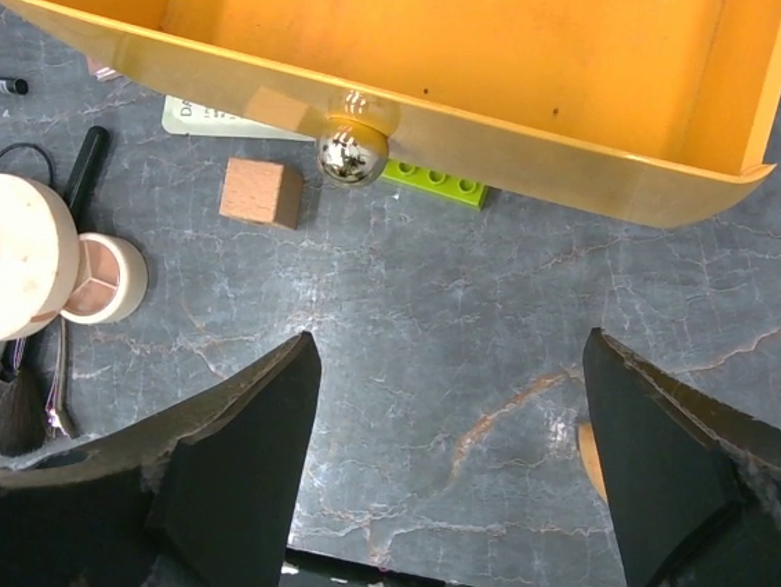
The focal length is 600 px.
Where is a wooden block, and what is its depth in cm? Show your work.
Position in the image: (262, 184)
Edge pixels: (224, 186), (299, 199)
Size in pixels = sqrt((299 - 224)^2 + (199 - 186)^2) = 76 px
Real size: about 3.7 cm
Distance = focal length * real size / size in pixels = 600 * 3.7 / 76 = 29.2 cm
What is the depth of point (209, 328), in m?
0.327
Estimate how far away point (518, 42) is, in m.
0.218
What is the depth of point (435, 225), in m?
0.316
